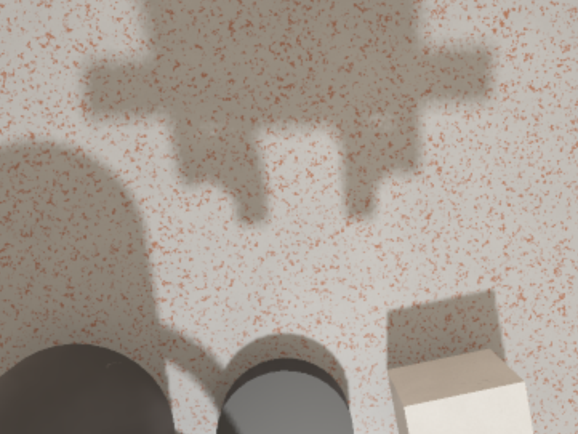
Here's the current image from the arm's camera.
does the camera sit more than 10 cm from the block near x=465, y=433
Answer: yep
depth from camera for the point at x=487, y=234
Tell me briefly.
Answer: Approximately 24 cm.
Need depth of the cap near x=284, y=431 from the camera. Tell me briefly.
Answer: Looks like 23 cm.
